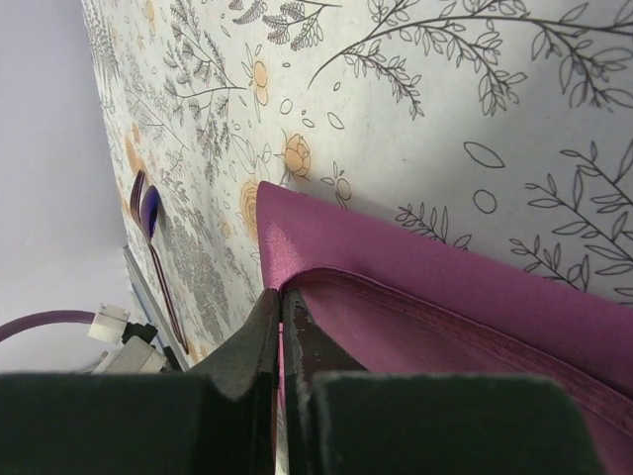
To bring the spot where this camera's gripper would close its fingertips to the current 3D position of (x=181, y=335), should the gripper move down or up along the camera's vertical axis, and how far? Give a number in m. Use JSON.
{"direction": "down", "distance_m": 0.095}

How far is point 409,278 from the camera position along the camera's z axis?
127mm

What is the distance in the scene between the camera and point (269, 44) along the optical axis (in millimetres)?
163

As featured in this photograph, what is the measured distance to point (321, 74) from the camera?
0.143 meters

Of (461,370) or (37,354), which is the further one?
(37,354)

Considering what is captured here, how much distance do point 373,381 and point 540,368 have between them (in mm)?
87

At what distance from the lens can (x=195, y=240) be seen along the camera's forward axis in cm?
32.6

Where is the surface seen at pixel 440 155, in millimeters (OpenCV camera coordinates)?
(32, -21, 114)

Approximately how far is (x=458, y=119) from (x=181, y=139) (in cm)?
21.8

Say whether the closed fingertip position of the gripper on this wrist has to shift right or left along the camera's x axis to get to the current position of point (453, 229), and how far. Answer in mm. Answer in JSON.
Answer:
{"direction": "right", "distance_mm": 48}

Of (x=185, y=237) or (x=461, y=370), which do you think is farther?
(x=185, y=237)

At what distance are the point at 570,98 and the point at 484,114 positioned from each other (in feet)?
0.061

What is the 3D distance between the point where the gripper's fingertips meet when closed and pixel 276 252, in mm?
28

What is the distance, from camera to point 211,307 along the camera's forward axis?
0.345 meters

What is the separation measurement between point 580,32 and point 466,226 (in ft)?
0.158

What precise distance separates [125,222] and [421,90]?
1.889ft

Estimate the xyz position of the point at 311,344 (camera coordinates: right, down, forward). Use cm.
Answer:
(-0.1, 2.3, 9.2)

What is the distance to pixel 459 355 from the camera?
0.123 metres

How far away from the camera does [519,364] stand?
0.351 ft

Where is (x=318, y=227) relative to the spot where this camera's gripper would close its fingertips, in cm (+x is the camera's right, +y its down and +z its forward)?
(1.3, -2.4, 0.2)

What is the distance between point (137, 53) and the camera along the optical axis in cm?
30.7

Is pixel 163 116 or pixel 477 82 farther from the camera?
pixel 163 116

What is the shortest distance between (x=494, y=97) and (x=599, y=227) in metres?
0.035

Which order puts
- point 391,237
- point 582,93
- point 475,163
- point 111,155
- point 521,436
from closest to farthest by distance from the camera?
1. point 521,436
2. point 582,93
3. point 475,163
4. point 391,237
5. point 111,155

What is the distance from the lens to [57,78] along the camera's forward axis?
1.604ft

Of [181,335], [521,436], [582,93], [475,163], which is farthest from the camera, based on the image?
[181,335]

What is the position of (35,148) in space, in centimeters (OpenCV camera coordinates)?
(-36.1, -11.4, 52.1)
